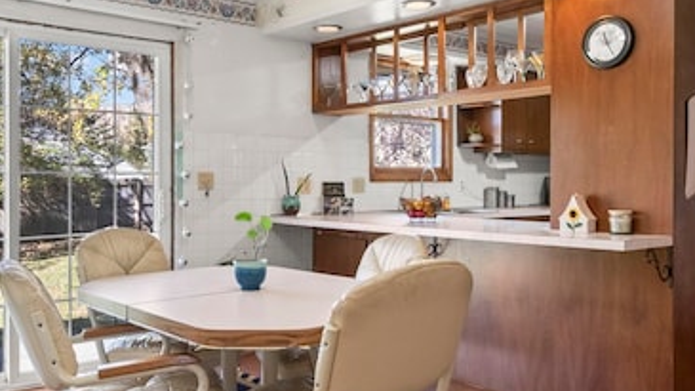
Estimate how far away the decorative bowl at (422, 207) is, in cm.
443.4
